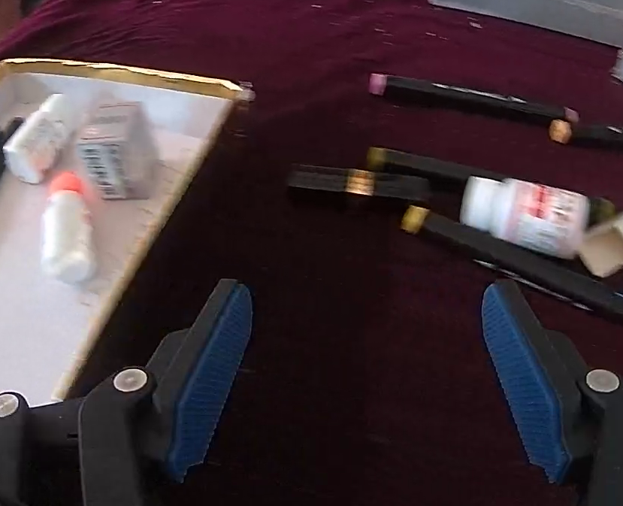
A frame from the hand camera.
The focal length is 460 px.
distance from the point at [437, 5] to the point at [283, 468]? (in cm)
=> 40.7
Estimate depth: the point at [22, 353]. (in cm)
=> 20.7
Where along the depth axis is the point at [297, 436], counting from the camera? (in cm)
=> 18.9
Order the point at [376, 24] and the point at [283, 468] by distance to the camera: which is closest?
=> point at [283, 468]
